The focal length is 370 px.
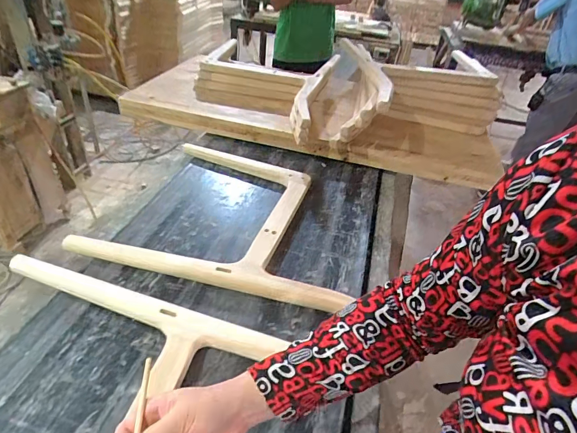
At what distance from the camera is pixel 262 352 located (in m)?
0.661

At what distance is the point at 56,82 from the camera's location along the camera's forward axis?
64.77 inches

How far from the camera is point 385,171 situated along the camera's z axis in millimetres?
1268

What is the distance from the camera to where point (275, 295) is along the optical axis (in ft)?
2.523

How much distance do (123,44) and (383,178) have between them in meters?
1.963

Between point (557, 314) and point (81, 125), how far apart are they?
2.398m

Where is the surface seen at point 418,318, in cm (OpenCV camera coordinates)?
(13.2, 10.3, 37.9)

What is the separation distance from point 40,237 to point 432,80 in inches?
73.37

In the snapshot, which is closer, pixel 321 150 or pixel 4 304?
pixel 321 150

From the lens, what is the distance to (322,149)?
4.051ft

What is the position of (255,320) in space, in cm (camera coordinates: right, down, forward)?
(-6.4, 20.4, 73.2)

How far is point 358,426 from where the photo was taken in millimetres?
601

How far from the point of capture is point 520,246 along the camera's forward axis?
0.238m

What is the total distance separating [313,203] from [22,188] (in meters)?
1.295

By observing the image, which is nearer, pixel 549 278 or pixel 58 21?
pixel 549 278

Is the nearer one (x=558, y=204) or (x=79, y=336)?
(x=558, y=204)

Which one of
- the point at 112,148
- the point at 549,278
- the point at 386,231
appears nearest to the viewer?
the point at 549,278

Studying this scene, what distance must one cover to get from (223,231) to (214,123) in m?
0.506

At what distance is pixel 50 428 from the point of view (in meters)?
0.548

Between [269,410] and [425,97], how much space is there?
1.283 m

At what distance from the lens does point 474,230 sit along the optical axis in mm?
304

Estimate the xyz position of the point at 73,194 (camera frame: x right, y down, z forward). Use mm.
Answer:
(-1132, -117, 1969)

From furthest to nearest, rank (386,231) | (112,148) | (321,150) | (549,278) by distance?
(112,148) > (321,150) > (386,231) > (549,278)
